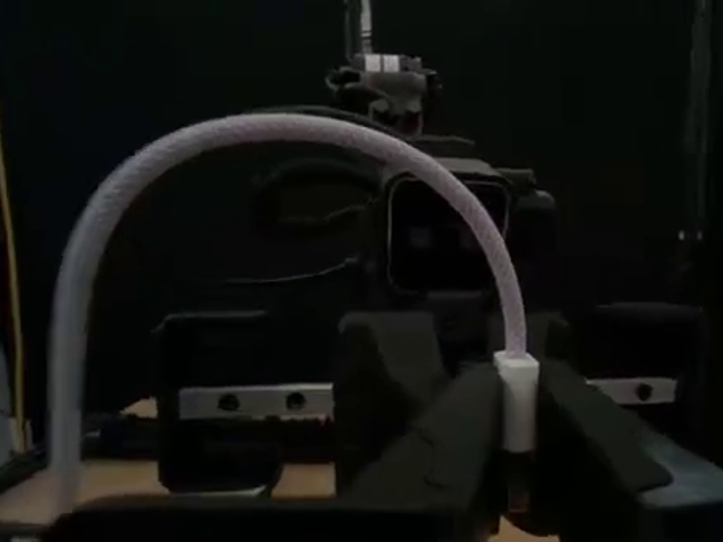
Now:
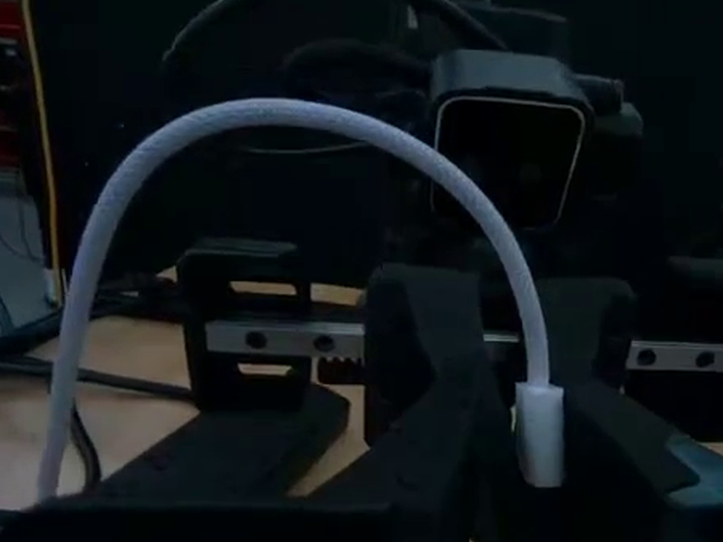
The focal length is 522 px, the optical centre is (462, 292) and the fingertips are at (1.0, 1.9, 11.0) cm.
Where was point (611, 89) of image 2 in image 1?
[524, 176]
